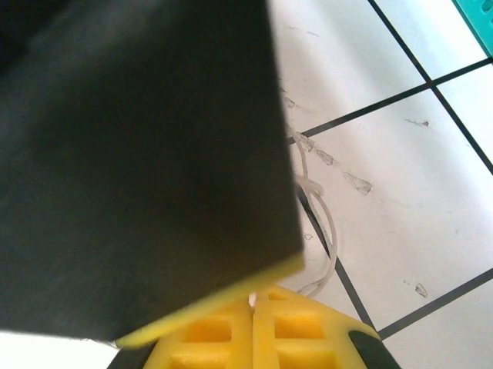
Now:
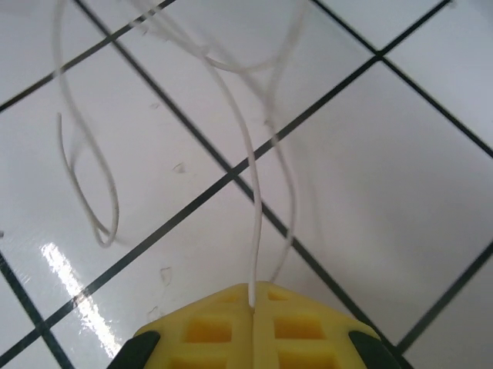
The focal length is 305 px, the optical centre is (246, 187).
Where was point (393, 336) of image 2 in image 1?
out of view
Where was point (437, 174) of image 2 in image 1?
out of view
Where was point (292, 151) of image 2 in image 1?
[440, 329]
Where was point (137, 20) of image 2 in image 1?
[304, 133]
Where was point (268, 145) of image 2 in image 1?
[416, 316]
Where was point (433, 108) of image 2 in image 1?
out of view
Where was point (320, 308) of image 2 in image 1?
on the gripper
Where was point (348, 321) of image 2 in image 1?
on the gripper
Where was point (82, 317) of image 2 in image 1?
out of view
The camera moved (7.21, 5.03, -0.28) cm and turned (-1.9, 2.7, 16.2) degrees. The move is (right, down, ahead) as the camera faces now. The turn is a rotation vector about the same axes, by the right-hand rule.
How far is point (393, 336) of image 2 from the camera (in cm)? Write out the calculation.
In image 1: out of view, so can't triangulate
Depth by eye: about 12.2 cm
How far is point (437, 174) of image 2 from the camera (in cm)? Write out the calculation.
In image 1: out of view, so can't triangulate
Depth by eye: about 14.0 cm
